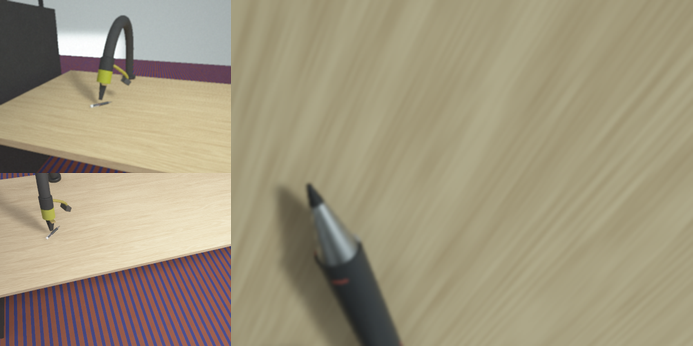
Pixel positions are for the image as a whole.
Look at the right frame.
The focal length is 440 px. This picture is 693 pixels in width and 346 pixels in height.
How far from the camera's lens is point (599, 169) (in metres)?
0.133

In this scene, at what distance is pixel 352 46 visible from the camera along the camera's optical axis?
0.089 meters

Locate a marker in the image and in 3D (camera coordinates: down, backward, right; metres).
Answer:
(357, 290), at (0.029, -0.106, -0.027)

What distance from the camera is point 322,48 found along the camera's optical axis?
8.6 centimetres

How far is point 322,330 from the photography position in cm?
12.7

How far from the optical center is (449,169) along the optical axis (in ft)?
0.371

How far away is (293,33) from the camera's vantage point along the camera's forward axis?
0.083m

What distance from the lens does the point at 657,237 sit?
16.0 cm

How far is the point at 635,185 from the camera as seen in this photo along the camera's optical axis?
0.464 feet
